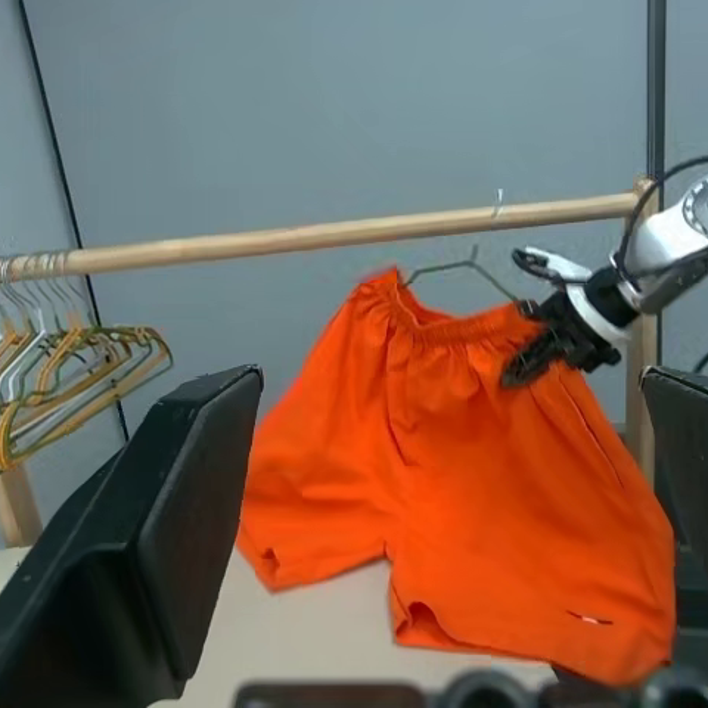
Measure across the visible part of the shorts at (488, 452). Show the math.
Actual size ≈ 29.7 cm
Edge pixels: (432, 648), (527, 316)
Size in pixels = √((527 - 432)² + (648 - 316)²) = 345 px
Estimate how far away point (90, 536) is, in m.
0.06
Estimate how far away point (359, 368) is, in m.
0.64
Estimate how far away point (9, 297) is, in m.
0.64
